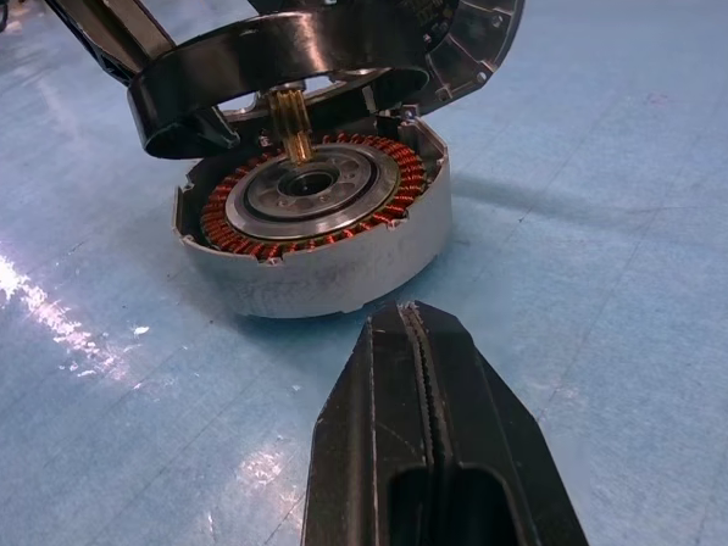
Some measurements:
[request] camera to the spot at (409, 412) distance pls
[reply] Approximately 2.6 inches
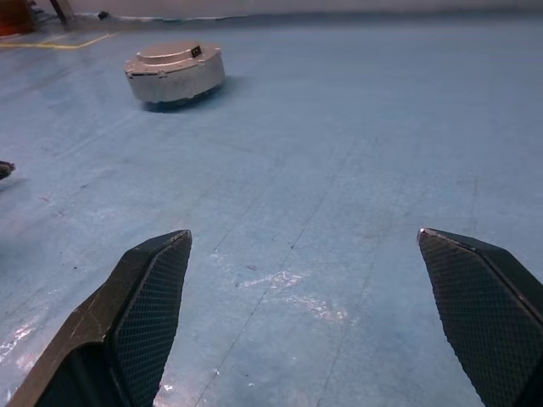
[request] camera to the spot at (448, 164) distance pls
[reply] Approximately 7.8 inches
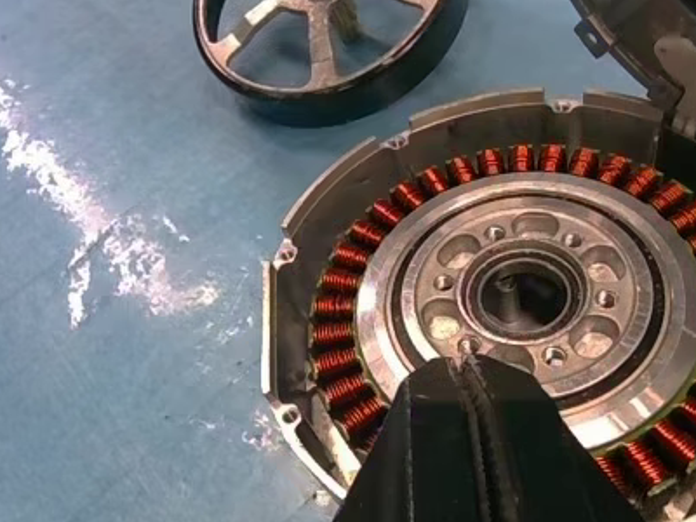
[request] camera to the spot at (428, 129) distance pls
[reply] Approximately 5.9 inches
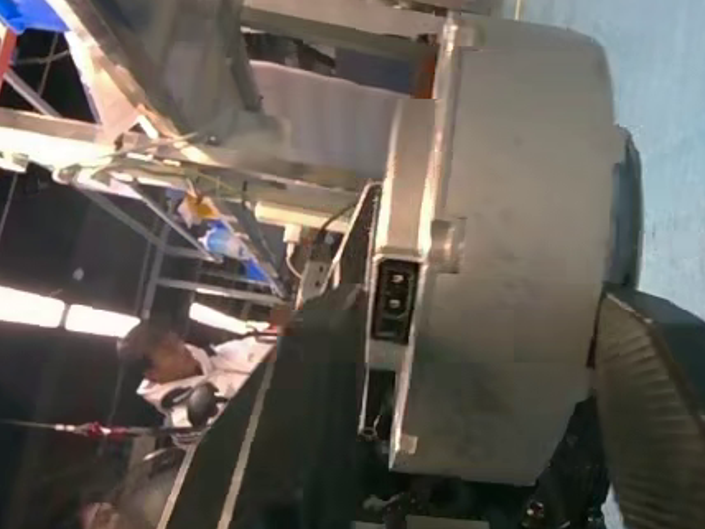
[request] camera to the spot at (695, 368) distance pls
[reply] Approximately 2.8 inches
